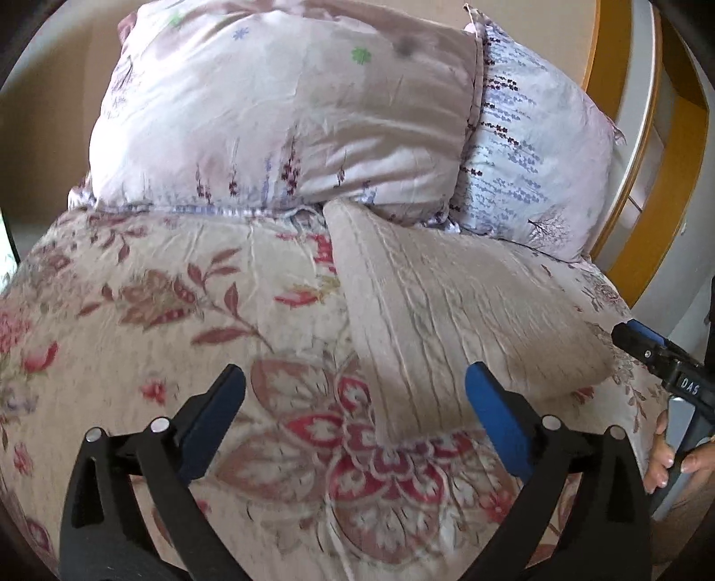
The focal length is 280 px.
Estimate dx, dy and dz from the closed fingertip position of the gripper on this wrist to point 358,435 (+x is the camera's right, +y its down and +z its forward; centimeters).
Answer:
(0.1, 4.9, 1.5)

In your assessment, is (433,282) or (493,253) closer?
(433,282)

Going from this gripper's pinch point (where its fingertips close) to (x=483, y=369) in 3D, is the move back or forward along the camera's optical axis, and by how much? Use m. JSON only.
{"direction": "back", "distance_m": 0.030}

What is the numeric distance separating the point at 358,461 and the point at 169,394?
120 millimetres

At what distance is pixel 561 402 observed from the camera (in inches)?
7.32

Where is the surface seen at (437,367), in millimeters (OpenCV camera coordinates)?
(45, 42, 146)

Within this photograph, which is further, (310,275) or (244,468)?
(310,275)

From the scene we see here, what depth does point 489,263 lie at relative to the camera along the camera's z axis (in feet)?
0.808

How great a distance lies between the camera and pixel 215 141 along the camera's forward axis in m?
0.225

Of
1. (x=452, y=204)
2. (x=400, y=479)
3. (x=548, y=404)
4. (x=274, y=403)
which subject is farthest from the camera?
(x=452, y=204)

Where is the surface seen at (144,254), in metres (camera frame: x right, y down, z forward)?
(-0.215, -0.038, 0.217)

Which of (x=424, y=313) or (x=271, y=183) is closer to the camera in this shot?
(x=424, y=313)

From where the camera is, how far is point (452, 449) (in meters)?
0.147

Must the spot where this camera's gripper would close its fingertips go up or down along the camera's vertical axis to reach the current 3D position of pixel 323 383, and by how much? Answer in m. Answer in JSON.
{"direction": "down", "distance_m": 0.024}

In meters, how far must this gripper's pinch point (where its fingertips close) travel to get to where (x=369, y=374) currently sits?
0.020

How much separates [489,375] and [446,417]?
0.051 m

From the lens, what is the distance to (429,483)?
0.421ft

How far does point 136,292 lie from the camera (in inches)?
7.10

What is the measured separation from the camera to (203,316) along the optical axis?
0.607 ft

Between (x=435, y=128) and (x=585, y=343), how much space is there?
30.5 cm

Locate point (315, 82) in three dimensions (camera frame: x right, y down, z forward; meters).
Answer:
(-0.041, -0.212, 0.216)

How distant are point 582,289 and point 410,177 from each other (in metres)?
0.414

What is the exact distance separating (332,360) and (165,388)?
0.380 feet

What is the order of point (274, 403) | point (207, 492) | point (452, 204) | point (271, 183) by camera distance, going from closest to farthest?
point (207, 492) < point (274, 403) < point (271, 183) < point (452, 204)

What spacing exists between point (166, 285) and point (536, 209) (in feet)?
1.747

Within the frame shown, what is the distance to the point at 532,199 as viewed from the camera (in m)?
0.378

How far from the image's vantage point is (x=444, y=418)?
13.3 centimetres
